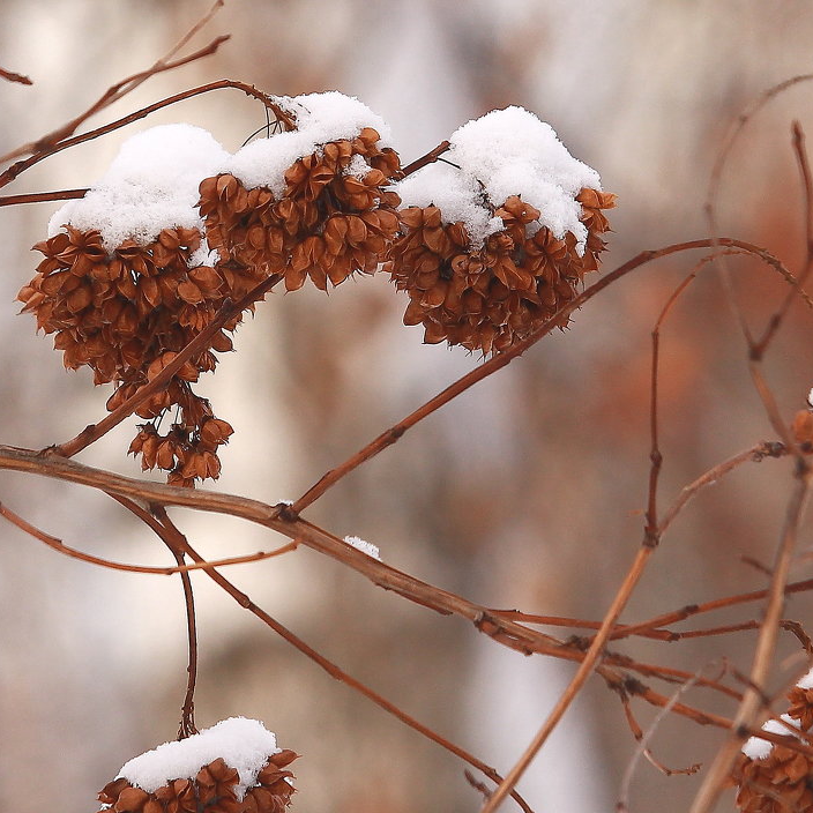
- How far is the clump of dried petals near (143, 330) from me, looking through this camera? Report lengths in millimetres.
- 319 mm.
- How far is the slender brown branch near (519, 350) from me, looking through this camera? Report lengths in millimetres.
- 303 mm.
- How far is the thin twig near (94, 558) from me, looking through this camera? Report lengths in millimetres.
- 277 mm.
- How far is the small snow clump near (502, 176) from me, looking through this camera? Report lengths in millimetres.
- 312 mm.
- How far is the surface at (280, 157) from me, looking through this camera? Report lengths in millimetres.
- 300 mm.
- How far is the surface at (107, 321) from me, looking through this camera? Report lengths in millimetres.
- 312 mm.
